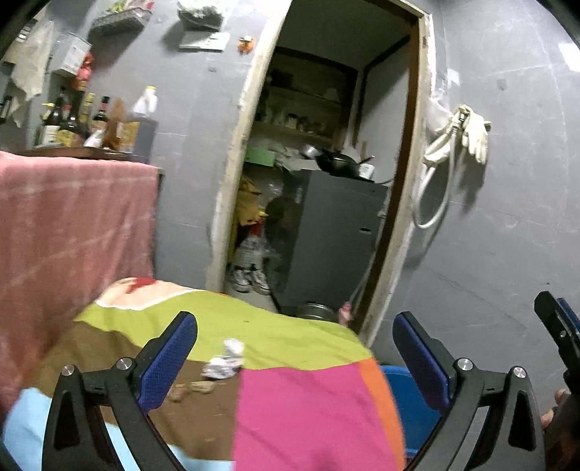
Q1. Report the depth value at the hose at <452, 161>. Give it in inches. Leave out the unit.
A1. 26.7

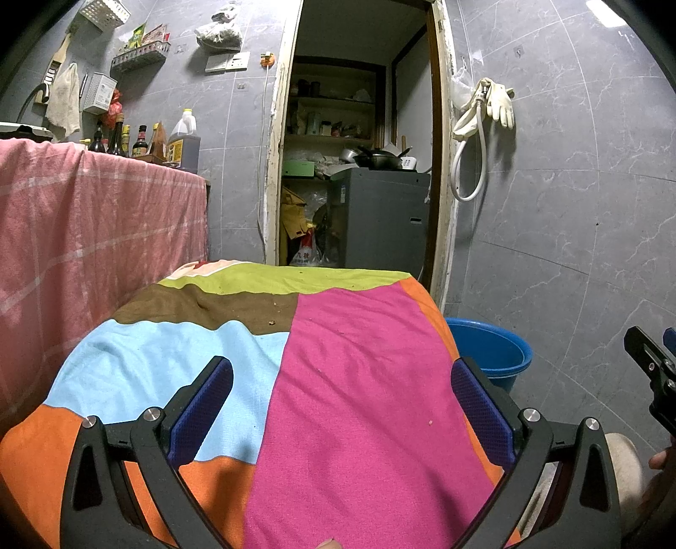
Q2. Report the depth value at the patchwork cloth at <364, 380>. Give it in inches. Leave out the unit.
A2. 8.2

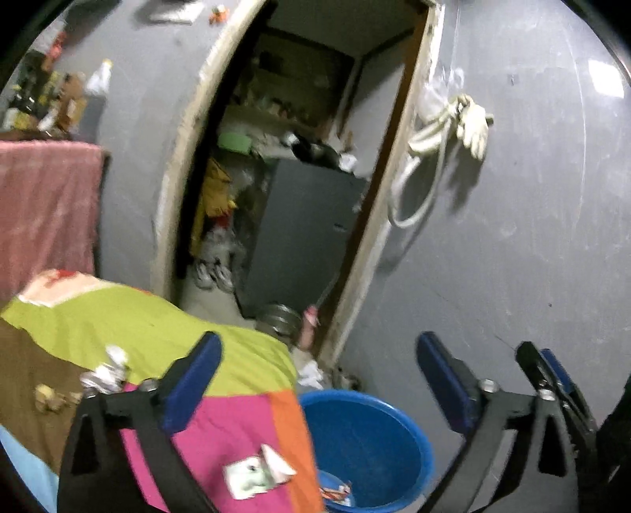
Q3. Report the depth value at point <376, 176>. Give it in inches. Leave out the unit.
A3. 34.4

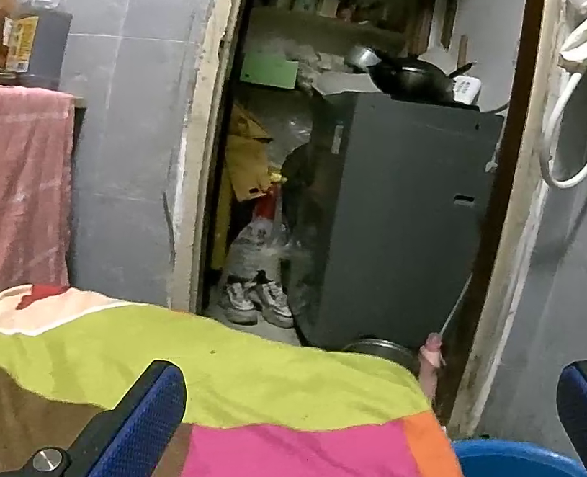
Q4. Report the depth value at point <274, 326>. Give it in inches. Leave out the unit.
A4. 63.2

